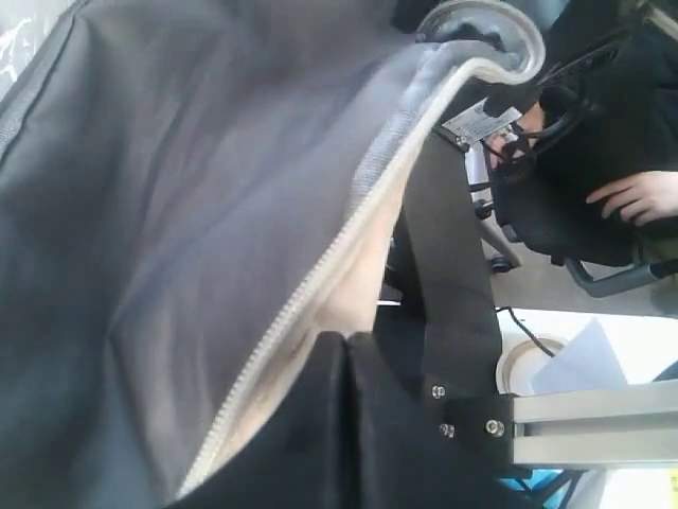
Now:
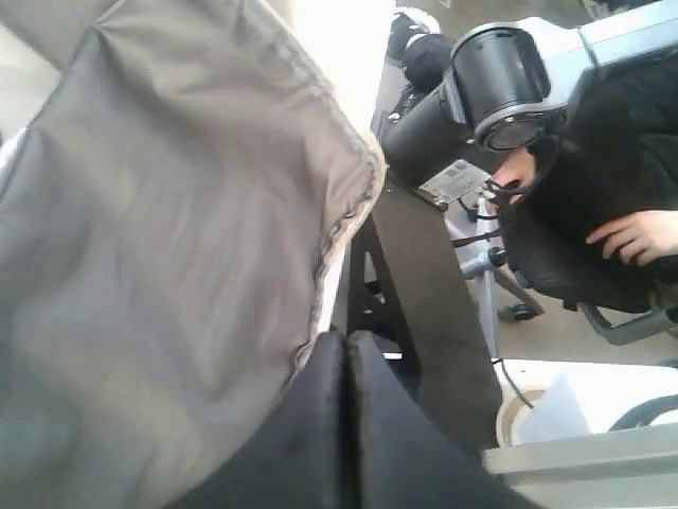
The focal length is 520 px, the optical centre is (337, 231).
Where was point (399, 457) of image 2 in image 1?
on the gripper
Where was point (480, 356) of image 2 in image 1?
[484, 305]
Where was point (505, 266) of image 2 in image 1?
[491, 219]
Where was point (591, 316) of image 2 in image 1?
[574, 270]
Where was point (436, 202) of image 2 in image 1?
[458, 142]
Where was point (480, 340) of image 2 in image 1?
[486, 288]
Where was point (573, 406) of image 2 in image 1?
[606, 356]
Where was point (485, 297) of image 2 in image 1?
hidden
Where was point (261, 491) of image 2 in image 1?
on the gripper
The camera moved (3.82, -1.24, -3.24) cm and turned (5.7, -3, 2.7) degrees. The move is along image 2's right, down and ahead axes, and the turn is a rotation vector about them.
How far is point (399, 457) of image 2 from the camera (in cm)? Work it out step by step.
Match in image 1: it moves with the camera, so can't triangulate
Depth by eye: about 7.0 cm
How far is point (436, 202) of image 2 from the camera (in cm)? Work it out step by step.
Match in image 1: (458, 142)
Lens distortion: small
With the camera's turn undone = (458, 142) rotated by (-5.7, 3, -2.7) degrees = (482, 187)
Shift in x = 482 - 436 = 46 px
Pixels from centre = 482 - 337 = 145 px
Depth = (focal length * move right - pixels from centre * move ahead) / shift = (520 * 3.82 - 145 * (-3.24)) / 46 = (1986.4 - (-469.8)) / 46 = 2456.2 / 46 = 53.4 cm
